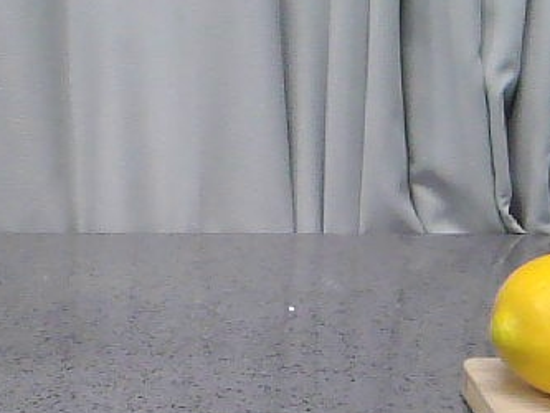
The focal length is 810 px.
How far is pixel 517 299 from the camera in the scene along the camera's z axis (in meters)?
0.36

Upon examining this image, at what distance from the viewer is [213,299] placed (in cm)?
55.4

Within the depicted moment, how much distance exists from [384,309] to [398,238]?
0.19 m

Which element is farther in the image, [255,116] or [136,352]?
[255,116]

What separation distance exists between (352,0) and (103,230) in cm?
29.6

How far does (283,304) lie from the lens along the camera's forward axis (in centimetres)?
54.6

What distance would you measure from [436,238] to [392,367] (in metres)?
0.30

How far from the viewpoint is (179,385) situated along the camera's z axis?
419 mm

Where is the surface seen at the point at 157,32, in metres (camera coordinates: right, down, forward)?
(-0.101, -0.149, 0.704)

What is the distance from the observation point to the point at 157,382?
1.386 ft

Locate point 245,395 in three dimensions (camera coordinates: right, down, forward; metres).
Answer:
(-0.015, 0.096, 0.409)

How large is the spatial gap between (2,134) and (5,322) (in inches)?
9.89

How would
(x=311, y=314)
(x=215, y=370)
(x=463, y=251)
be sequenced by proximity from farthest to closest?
1. (x=463, y=251)
2. (x=311, y=314)
3. (x=215, y=370)

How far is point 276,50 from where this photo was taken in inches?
27.85

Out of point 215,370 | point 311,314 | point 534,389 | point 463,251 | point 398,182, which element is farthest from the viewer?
point 398,182

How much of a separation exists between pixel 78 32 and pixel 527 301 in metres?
0.49

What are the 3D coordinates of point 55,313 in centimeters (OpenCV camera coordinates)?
(-14.3, 6.9, 52.2)

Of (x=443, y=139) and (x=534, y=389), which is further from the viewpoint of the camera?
(x=443, y=139)

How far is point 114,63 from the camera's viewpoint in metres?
0.71

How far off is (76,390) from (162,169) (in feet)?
1.12

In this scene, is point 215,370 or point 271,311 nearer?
point 215,370

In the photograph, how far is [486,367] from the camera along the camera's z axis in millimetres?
402

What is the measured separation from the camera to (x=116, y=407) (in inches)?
15.51
